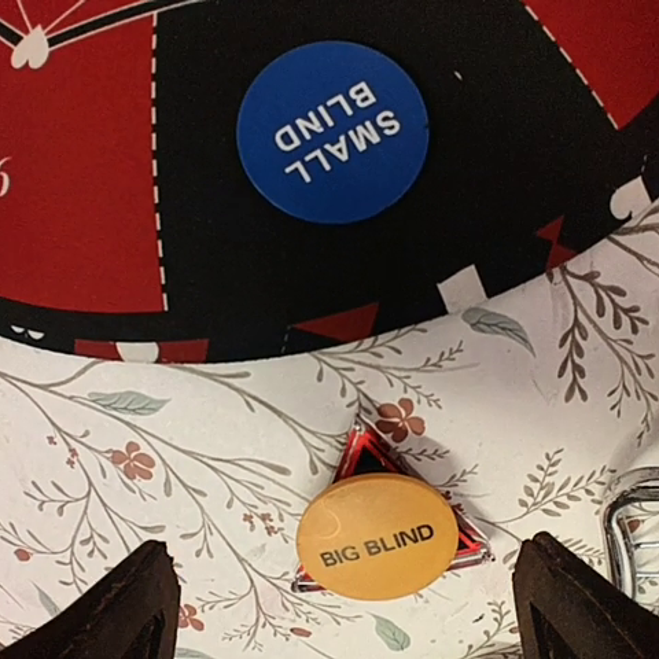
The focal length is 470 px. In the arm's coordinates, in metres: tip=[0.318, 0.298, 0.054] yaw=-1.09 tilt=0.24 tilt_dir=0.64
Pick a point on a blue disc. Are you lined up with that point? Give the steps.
Blue disc: at (332, 124)
Spot straight below the gripper: (350, 492)
Offset right in the picture ≈ -0.001 m
Offset up in the picture ≈ 0.097 m
Picture right, in the arm's axes = (cos(yaw), sin(yaw)) = (cos(-1.09), sin(-1.09)) = (0.462, -0.887)
Picture up, in the arm's axes = (-sin(yaw), cos(yaw)) = (0.887, 0.462)
Move = offset right · picture right + offset up · picture up = -0.001 · (0.462, -0.887) + 0.097 · (0.887, 0.462) = (0.086, 0.046) m
Target = tip + move = (0.318, 0.298) + (0.086, 0.046) = (0.404, 0.344) m
Distance to move = √(0.086² + 0.046²) = 0.098 m
Lined up (within 0.02 m)? 0.098 ≥ 0.02, so no
